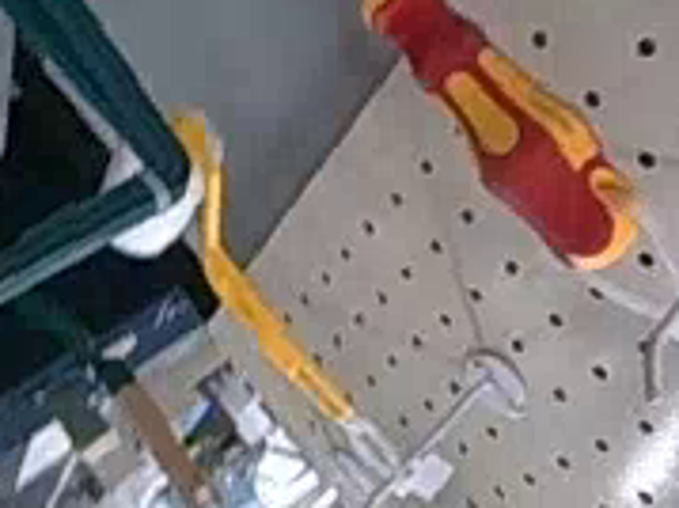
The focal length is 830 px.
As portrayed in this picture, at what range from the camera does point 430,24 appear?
0.716 feet

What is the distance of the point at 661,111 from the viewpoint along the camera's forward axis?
0.268 meters

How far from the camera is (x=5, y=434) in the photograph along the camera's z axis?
169.5cm

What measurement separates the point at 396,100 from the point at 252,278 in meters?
0.189

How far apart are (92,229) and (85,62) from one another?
2.43 inches

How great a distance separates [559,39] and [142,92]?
147 millimetres

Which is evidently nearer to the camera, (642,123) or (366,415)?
(642,123)

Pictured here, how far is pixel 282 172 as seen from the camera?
499 mm

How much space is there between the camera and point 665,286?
301mm

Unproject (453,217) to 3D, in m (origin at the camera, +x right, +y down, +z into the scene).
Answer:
(0.051, -0.016, 0.362)

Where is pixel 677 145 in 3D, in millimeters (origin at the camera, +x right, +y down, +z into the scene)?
(115, -37, 271)

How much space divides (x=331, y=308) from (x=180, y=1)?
205mm

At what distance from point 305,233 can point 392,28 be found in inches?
9.02

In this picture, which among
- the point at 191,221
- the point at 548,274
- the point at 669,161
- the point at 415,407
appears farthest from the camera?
the point at 191,221

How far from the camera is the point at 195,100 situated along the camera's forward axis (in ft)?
1.737

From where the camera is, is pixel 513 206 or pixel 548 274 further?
pixel 548 274

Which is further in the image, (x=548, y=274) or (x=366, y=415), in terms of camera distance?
(x=366, y=415)

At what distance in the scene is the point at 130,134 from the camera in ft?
0.936

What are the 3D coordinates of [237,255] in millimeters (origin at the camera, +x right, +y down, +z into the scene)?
(-70, 0, 583)

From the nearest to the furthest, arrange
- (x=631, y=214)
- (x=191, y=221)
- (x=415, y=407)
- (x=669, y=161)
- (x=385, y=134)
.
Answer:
(x=631, y=214) < (x=669, y=161) < (x=385, y=134) < (x=415, y=407) < (x=191, y=221)

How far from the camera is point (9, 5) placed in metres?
0.311

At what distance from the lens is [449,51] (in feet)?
0.710

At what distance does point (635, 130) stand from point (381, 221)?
0.147m
